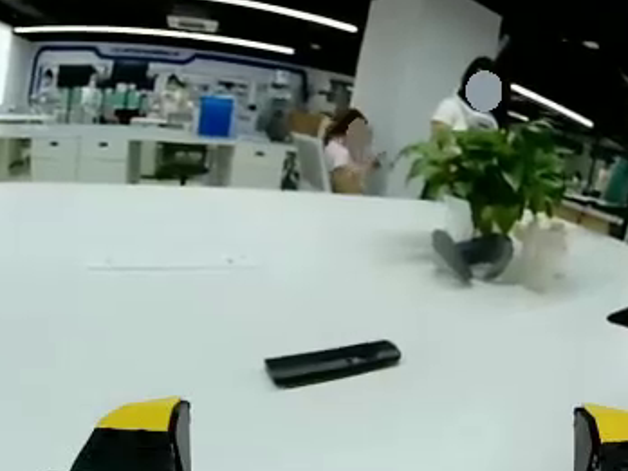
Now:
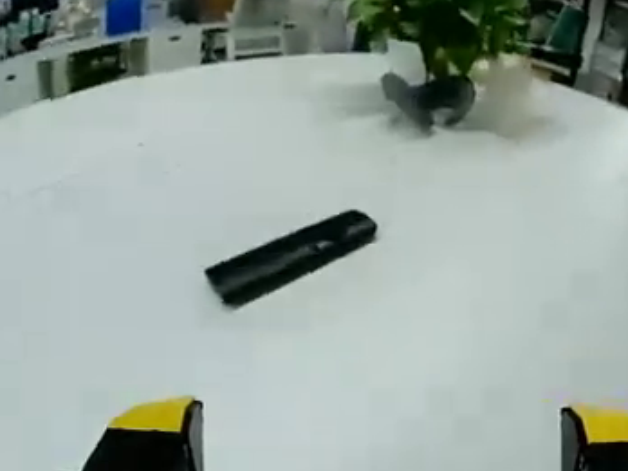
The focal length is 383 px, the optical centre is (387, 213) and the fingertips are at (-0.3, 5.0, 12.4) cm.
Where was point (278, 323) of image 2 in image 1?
[312, 413]
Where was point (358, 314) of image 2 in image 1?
[372, 414]
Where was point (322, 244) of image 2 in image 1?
[355, 360]
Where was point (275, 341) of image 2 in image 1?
[307, 426]
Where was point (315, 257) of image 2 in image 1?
[349, 368]
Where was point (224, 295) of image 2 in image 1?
[276, 379]
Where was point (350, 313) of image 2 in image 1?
[367, 412]
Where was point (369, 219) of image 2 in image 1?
[396, 349]
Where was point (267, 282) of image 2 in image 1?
[310, 377]
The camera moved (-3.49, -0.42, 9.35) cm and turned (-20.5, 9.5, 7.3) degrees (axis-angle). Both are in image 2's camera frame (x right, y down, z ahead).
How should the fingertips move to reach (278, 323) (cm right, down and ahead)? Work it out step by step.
In image 1: (312, 413)
Lens distortion: too large to triangulate
Depth by eye ≈ 24.5 cm
Right of the camera ≈ -7.4 cm
Down from the camera ≈ 7.5 cm
Offset = (right, down, depth) - fingertips = (-7.4, 7.5, 24.5) - (-0.3, 5.0, 12.4) = (-7.1, 2.5, 12.1) cm
If I closed now, would that point be between the fingertips? no
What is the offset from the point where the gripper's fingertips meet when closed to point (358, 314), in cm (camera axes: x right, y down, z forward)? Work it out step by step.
In image 1: (372, 414)
Lens distortion: too large to triangulate
Depth by eye ≈ 26.3 cm
Right of the camera ≈ -2.0 cm
Down from the camera ≈ 7.1 cm
Offset = (right, down, depth) - fingertips = (-2.0, 7.1, 26.3) - (-0.3, 5.0, 12.4) = (-1.7, 2.1, 13.9) cm
If I closed now, would that point be between the fingertips? no
